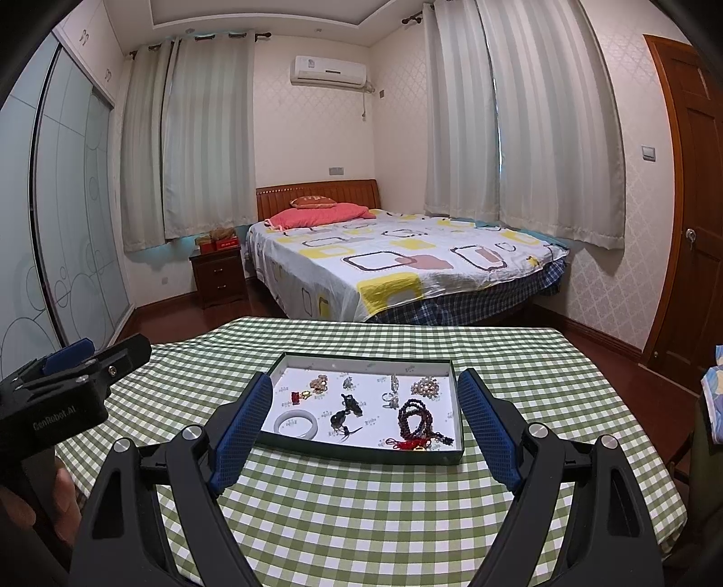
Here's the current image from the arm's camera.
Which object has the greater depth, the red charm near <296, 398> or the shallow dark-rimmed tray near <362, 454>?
red charm

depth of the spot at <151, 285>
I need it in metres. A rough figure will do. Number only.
2.10

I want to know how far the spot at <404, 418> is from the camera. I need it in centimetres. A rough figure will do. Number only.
40

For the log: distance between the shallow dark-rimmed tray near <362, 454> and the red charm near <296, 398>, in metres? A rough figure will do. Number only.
0.17

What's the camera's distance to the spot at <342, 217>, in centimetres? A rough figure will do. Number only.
233

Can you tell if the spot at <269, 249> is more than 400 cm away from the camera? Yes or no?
No

